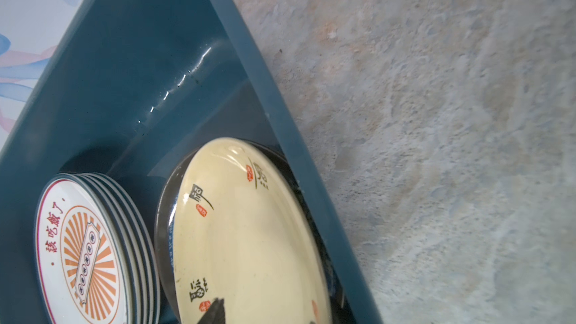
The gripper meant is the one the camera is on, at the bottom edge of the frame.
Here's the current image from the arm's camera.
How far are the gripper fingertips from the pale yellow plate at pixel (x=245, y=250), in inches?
1.8

